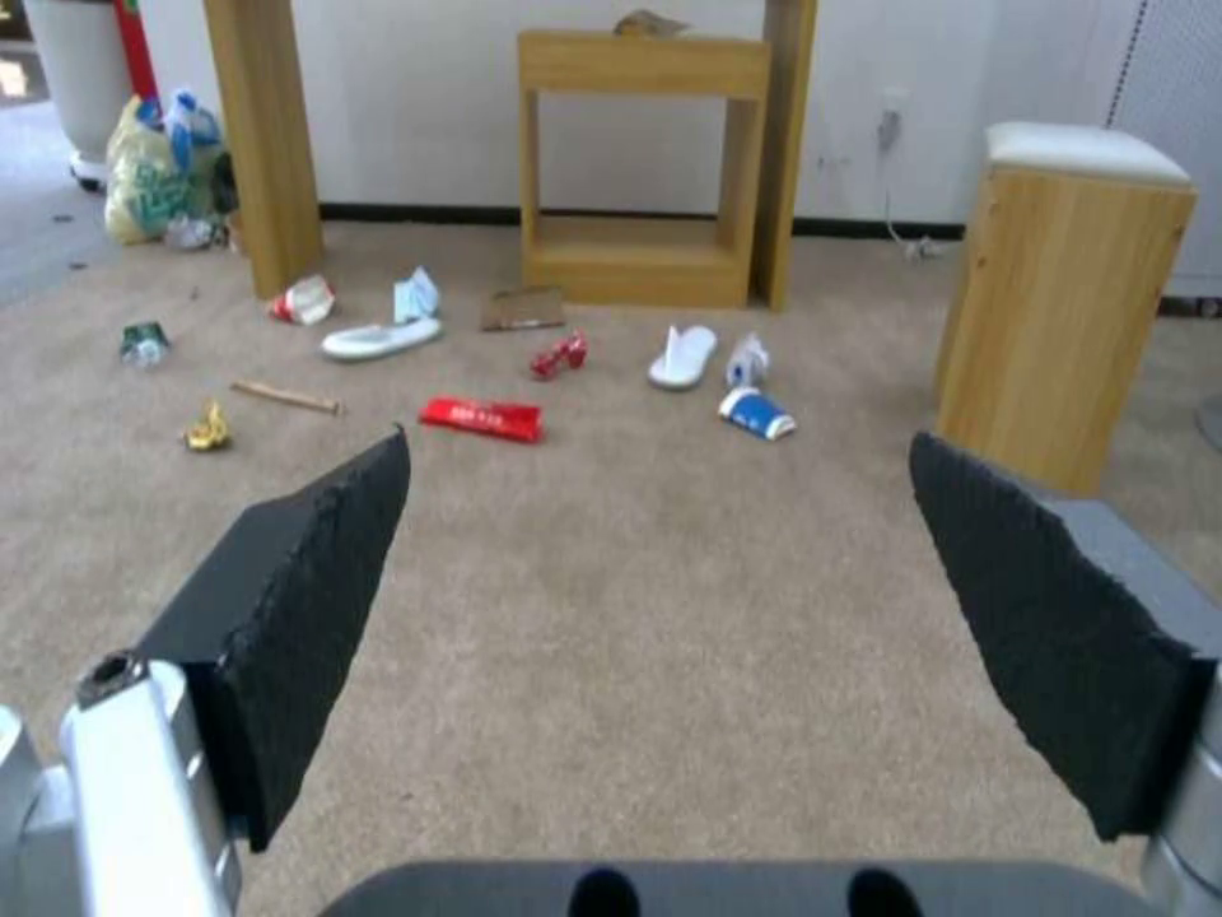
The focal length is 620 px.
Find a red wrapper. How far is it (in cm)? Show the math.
Position in the image: (494, 418)
Opposite edges: (423, 410), (541, 425)
Span in the image = √((541 - 423)² + (425 - 410)²) = 119 px
True span ≈ 22.4 cm
Depth = focal length · true span / span in the image = 620 · 22.4 / 119 = 116.7 cm
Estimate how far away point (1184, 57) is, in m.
1.420
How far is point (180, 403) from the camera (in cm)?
114.7
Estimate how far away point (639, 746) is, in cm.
64.8
